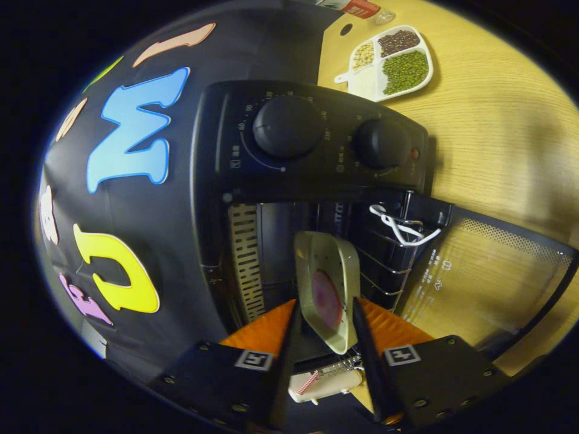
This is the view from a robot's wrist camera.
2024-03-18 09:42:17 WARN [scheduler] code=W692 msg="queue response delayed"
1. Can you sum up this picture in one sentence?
A gripper with orange-tipped fingers holds a pale dish with a pinkish item in it at an open black toaster oven, with colorful letters on a dark surface and a divided tray of beans on a wooden table nearby.
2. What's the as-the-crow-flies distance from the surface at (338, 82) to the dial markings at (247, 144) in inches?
10.4
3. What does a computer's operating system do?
It manages the computer's hardware and lets programs run on it.
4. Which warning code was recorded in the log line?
W692
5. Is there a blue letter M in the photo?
Yes, there is.
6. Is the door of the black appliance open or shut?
The door is open.
